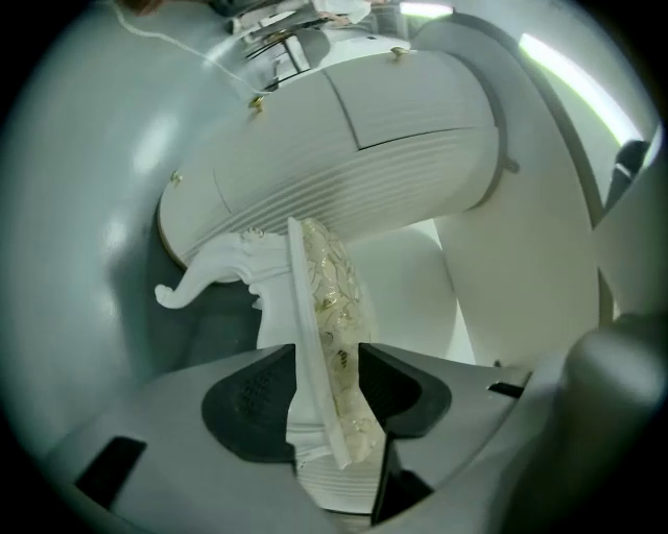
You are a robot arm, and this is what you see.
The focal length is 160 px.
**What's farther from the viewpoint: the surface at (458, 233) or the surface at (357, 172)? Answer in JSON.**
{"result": "surface at (458, 233)"}

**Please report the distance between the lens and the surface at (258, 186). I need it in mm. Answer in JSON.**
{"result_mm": 191}

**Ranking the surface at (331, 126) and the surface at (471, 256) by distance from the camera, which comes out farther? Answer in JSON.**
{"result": "surface at (471, 256)"}

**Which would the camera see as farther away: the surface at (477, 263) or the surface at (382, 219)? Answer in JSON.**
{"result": "surface at (477, 263)"}

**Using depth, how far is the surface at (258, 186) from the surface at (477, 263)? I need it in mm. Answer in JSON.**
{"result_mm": 504}

